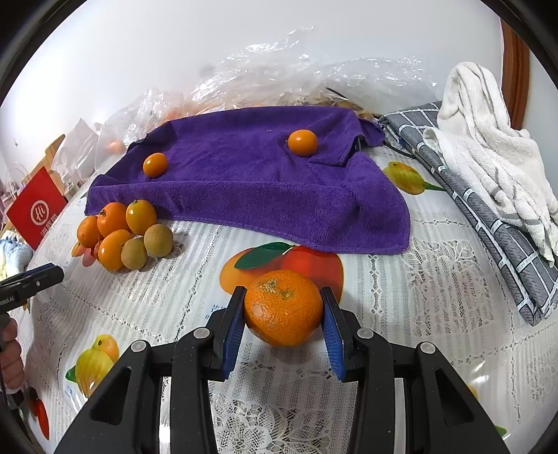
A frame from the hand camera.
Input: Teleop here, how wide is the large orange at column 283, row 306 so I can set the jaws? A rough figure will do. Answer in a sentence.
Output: Measured across, the large orange at column 283, row 306 comes to 4 cm.
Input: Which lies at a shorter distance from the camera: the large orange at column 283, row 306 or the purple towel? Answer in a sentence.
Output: Comparing the large orange at column 283, row 306 with the purple towel, the nearer to the camera is the large orange.
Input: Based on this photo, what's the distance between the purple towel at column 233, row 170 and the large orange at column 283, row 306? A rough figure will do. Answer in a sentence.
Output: The distance of the purple towel at column 233, row 170 from the large orange at column 283, row 306 is about 18 cm.
